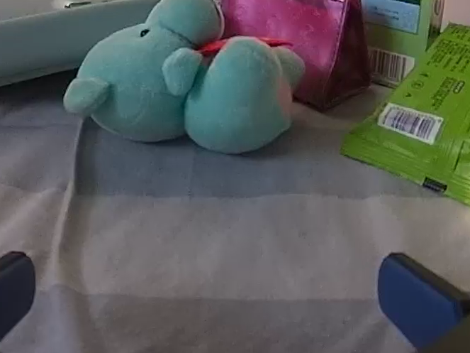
> If the teal plush toy is dragged toward the green packet at (x=465, y=110), which side of the teal plush toy leads, right or left?
[A] left
[B] right
B
> Sorting the teal plush toy and the magenta zip pouch by pixel row counted from the top, largest first, which ends up first in the list: the magenta zip pouch or the teal plush toy?
[A] the teal plush toy
[B] the magenta zip pouch
A
> To shift the view from the magenta zip pouch toward the green packet at (x=465, y=110), should the camera pan right or left?
[A] left
[B] right
B
> If the green medicine box at (x=388, y=4) were slid sideways to the nearer side edge of the photo, which edge would it reach, right or left?
[A] right
[B] left
A
> If this photo were printed on clear film and viewed from the back, would the magenta zip pouch be on the left or right of the teal plush toy?
[A] right
[B] left
B
> Suppose the image is mirrored top-to-bottom; is the magenta zip pouch then positioned lower in it than the green packet at (x=465, y=110)?
[A] yes
[B] no
A
